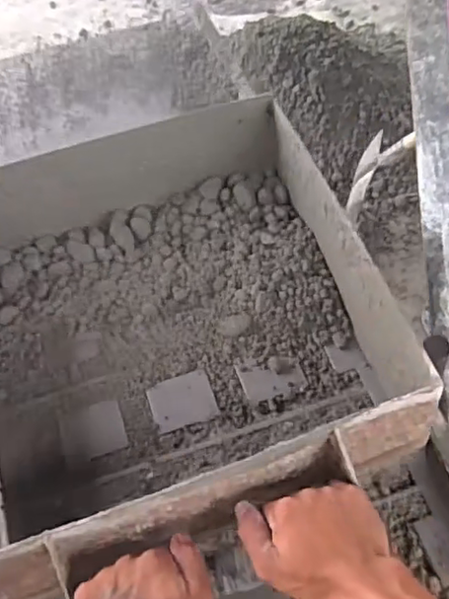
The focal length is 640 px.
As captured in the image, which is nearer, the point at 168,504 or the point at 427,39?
the point at 168,504

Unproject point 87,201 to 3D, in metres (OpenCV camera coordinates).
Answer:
(-0.184, -0.130, 0.901)

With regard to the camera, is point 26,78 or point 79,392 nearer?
point 79,392

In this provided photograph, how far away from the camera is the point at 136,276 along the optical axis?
831 mm

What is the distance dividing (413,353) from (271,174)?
401mm

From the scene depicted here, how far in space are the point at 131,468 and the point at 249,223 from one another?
13.85 inches

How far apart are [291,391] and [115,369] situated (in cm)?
21.1

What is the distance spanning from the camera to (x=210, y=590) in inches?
19.14

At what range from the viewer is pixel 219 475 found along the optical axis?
1.741ft

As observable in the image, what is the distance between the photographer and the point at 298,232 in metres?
0.831

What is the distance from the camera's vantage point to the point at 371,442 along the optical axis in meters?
0.587

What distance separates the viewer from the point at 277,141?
0.880 meters

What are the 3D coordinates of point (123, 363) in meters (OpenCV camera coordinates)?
(-0.120, 0.078, 0.771)

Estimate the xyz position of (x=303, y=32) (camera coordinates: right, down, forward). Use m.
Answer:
(0.268, -0.885, 2.236)

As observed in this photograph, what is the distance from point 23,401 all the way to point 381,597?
18.79 inches

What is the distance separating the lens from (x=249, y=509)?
52.7 centimetres

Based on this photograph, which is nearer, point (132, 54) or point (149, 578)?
point (149, 578)

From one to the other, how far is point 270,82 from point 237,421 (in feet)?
5.544

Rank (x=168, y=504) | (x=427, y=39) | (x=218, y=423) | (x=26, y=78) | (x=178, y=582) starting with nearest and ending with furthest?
1. (x=178, y=582)
2. (x=168, y=504)
3. (x=427, y=39)
4. (x=218, y=423)
5. (x=26, y=78)

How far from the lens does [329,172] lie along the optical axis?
84.54 inches

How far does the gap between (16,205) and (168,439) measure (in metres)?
0.382

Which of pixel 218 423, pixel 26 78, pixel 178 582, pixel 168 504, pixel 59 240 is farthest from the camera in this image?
pixel 26 78

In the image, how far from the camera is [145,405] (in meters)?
0.740
